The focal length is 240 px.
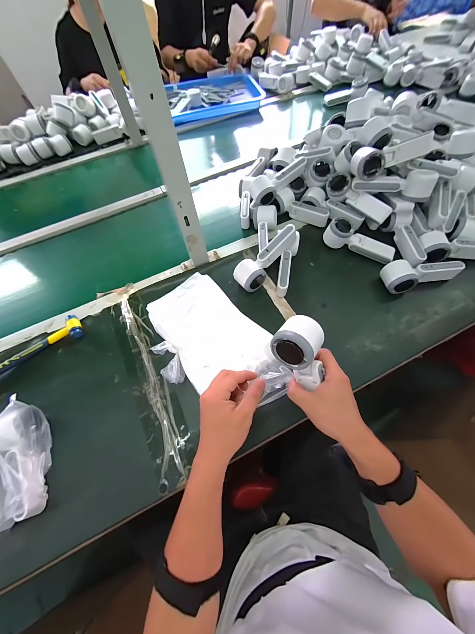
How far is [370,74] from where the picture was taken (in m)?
1.01

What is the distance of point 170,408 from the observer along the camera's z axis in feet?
1.47

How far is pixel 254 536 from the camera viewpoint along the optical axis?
468mm

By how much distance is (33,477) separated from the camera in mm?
376

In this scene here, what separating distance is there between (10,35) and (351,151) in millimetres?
2252

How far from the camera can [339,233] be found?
56.8cm

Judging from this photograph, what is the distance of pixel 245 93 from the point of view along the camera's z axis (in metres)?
1.07

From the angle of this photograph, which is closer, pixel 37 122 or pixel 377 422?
pixel 37 122

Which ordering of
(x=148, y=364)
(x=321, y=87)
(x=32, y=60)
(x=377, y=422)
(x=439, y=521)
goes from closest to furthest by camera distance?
(x=439, y=521)
(x=148, y=364)
(x=321, y=87)
(x=377, y=422)
(x=32, y=60)

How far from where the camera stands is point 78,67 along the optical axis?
1.08 meters

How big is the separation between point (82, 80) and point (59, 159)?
0.54 meters

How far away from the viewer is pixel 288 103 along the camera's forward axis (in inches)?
41.19

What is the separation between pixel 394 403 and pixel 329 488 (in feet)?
2.90

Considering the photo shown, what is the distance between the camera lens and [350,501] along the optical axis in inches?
19.09

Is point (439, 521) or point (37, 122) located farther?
point (37, 122)

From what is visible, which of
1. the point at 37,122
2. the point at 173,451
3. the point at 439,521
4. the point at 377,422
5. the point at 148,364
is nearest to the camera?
the point at 439,521

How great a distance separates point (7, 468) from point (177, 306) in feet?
1.19

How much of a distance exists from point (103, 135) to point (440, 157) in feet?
3.62

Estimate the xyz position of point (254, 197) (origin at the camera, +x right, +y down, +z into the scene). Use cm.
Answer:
(4.4, -31.0, 62.5)

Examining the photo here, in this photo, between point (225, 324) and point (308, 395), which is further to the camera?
point (225, 324)

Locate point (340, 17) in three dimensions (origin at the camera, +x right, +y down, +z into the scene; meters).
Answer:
(0.484, -1.401, 1.125)

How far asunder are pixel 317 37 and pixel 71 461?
1.76 metres

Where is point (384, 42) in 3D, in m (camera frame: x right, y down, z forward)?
(0.626, -1.170, 1.025)
